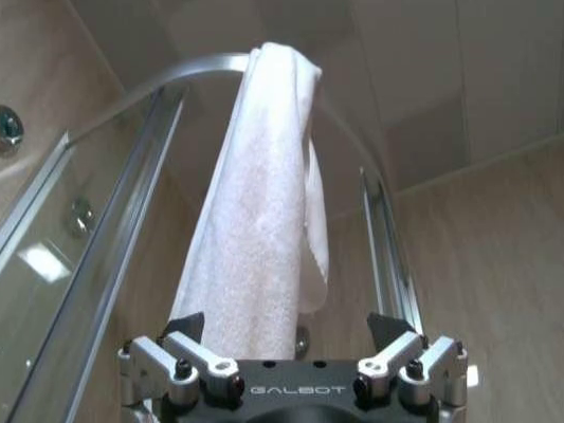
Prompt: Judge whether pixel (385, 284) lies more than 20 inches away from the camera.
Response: yes

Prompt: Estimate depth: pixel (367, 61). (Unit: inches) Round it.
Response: 49

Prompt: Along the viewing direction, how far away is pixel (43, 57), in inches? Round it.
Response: 41

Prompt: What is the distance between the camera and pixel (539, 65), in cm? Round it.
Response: 124

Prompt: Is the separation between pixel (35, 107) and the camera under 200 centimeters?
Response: yes

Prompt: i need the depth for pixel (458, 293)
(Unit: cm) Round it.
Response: 121

